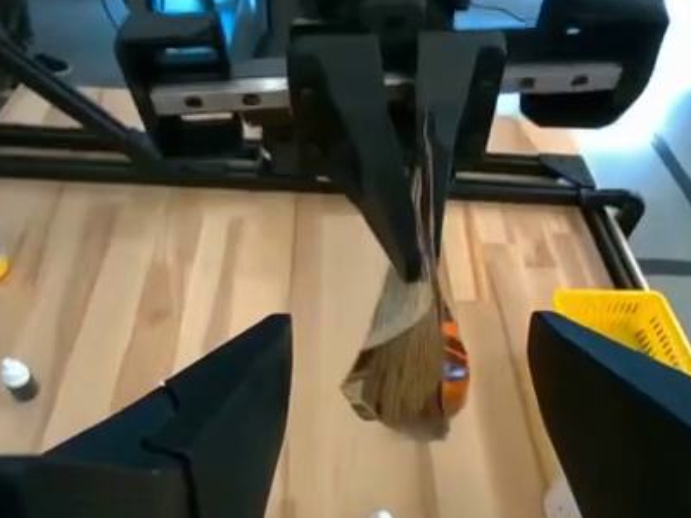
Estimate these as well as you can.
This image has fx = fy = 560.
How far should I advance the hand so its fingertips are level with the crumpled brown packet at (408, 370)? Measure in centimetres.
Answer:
3.4
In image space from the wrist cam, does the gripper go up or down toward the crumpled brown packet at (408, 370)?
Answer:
down
